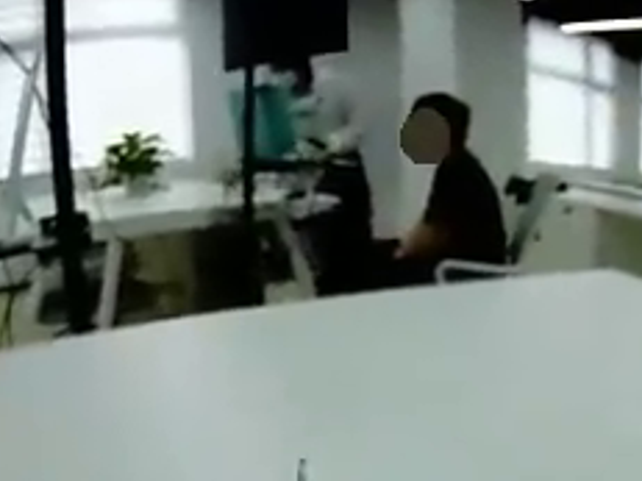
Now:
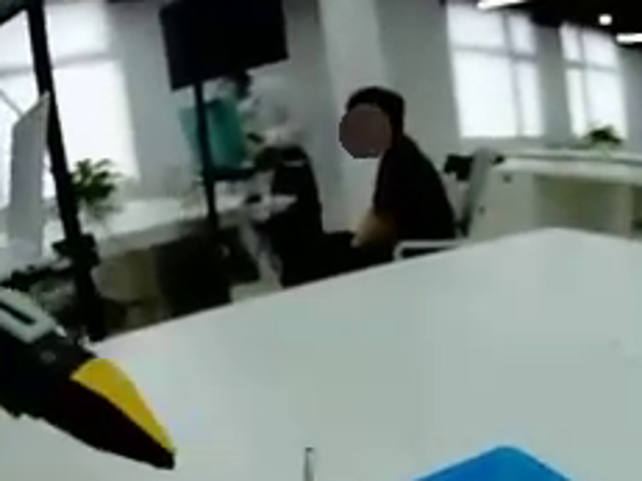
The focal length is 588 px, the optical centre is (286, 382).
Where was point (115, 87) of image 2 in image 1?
[179, 62]
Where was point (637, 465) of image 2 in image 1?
out of view
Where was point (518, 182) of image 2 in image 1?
[578, 214]
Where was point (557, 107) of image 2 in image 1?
[628, 142]
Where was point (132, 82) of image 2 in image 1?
[195, 58]
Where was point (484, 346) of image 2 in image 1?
[495, 417]
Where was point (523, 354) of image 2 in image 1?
[542, 437]
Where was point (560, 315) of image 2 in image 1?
[598, 386]
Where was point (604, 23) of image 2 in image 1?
out of view
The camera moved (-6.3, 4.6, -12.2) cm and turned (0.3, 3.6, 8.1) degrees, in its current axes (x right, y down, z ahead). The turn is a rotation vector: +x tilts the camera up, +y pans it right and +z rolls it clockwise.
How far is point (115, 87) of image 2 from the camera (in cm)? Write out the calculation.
In image 1: (179, 62)
Lens distortion: too large to triangulate
Estimated depth ≈ 386.1 cm
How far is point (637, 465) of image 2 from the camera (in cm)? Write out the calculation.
In image 1: out of view, so can't triangulate
Estimated depth ≈ 35.1 cm
